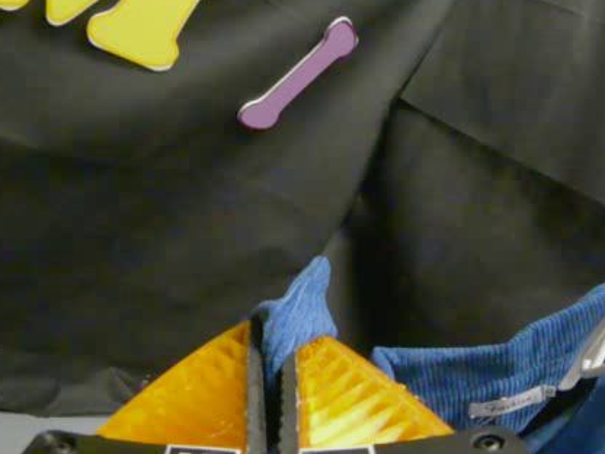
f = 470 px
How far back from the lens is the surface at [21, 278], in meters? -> 0.673m
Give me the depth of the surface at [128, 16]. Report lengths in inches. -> 19.0in
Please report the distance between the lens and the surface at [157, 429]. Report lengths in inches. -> 3.5in
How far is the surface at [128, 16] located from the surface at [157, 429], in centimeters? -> 54.8cm
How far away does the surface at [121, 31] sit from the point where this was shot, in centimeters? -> 49.1cm
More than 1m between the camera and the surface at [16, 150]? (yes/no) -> no
